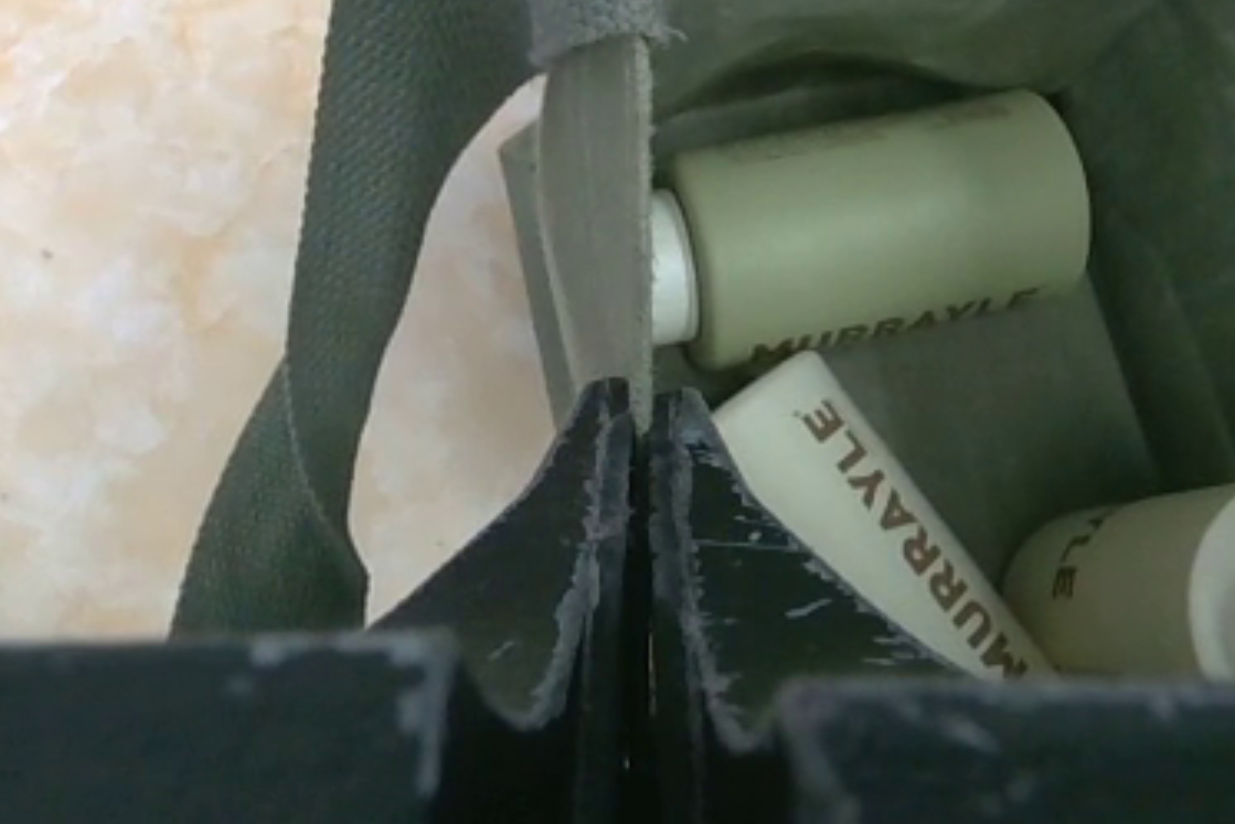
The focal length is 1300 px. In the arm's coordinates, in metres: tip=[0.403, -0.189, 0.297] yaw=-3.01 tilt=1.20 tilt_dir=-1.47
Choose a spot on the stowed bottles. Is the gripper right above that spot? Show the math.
Stowed bottles: at (872, 233)
Where the gripper would land: (601, 595)
Gap right in the image ~ 0.076 m
Gap up in the image ~ 0.098 m
Image right, in the arm's axes = (cos(yaw), sin(yaw)) = (cos(-3.01), sin(-3.01)) = (-0.991, -0.131)
Image up, in the arm's axes = (-sin(yaw), cos(yaw)) = (0.131, -0.991)
Move = gap right * image right + gap up * image up = 0.076 * (-0.991, -0.131) + 0.098 * (0.131, -0.991) = (-0.062, -0.107) m
Target = tip + move = (0.403, -0.189) + (-0.062, -0.107) = (0.341, -0.296) m
Length of the move = sqrt((-0.062)**2 + (-0.107)**2) = 0.124 m
Lined up (within 0.02 m)? 0.124 >= 0.02, so no
